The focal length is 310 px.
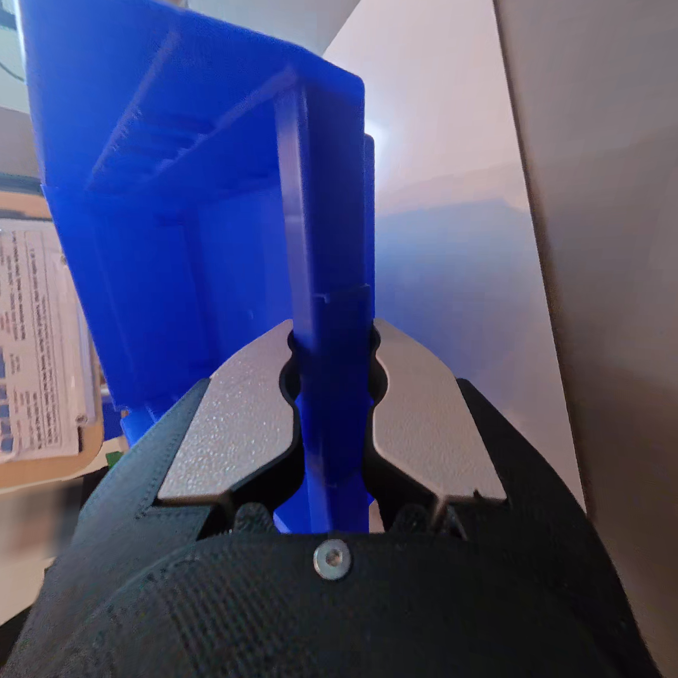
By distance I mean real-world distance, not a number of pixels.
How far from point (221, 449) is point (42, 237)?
458 mm

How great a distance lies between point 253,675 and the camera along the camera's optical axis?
0.038 metres

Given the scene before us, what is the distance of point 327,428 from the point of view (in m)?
0.117

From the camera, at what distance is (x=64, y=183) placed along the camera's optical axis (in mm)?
207

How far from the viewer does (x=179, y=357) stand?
0.317 m

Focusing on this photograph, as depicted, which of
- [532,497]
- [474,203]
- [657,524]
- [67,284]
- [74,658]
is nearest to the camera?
[74,658]

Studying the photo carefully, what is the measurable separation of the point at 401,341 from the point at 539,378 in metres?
0.075

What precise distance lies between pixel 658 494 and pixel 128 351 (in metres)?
0.364

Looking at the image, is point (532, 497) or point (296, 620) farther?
point (532, 497)

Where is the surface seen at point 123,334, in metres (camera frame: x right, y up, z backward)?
(-0.200, 0.004, -0.287)

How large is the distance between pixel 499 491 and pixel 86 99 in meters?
0.169

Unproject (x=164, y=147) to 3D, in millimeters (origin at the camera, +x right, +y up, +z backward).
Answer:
(-81, 88, -146)

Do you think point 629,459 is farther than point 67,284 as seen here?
No

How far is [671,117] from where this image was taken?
4.24 inches

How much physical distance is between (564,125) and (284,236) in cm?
13.3

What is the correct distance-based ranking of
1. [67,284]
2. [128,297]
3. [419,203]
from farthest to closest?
[67,284]
[128,297]
[419,203]

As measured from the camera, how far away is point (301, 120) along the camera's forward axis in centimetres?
8.9

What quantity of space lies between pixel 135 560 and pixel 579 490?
15.8 centimetres

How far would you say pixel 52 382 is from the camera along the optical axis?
1.219 ft

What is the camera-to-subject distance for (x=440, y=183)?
0.171 metres

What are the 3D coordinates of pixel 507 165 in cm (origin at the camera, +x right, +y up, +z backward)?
(7.7, 7.9, -14.6)

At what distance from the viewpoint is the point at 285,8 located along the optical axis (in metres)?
0.271

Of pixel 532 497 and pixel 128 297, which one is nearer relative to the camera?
pixel 532 497
